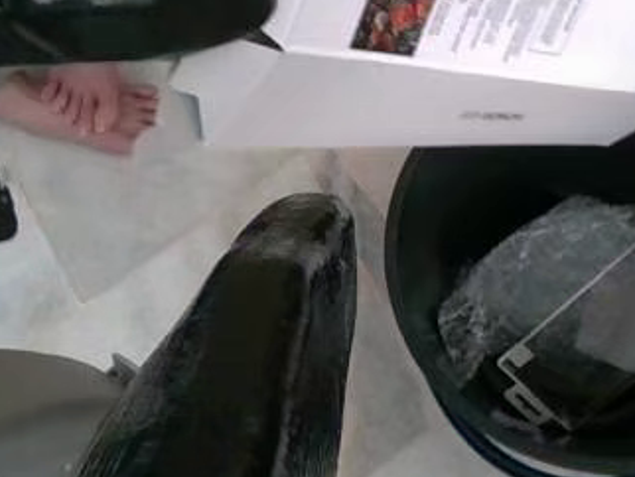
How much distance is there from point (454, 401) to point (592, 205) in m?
0.245

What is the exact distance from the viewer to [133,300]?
921 millimetres

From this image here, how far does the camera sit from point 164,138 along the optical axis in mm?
954

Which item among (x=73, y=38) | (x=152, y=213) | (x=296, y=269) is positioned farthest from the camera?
(x=152, y=213)

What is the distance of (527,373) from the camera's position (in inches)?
29.39

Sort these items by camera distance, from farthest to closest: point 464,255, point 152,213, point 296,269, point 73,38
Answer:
point 152,213
point 464,255
point 73,38
point 296,269

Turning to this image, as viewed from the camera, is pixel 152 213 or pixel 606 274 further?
pixel 152 213

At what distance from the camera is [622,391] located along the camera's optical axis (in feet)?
2.376

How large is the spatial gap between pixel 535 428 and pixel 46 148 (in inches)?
25.45

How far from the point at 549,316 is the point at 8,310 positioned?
23.62 inches

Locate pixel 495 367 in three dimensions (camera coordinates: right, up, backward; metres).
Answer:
(0.164, -0.120, -0.738)

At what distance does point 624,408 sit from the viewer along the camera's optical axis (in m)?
0.717

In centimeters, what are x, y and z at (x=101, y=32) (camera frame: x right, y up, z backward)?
(-5.1, 5.0, -19.7)

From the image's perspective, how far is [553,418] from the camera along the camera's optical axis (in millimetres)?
740

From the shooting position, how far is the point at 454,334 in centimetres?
64.3

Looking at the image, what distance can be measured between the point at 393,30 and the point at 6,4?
4.57 inches

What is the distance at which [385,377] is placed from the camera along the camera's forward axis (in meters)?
0.822

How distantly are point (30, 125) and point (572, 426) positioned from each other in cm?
67.1

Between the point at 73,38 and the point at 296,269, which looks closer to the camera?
the point at 296,269

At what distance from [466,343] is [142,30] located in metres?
0.487

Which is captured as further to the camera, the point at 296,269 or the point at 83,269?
the point at 83,269

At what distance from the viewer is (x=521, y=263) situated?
0.703 meters

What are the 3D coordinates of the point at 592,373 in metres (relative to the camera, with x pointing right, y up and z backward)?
(0.256, -0.127, -0.734)
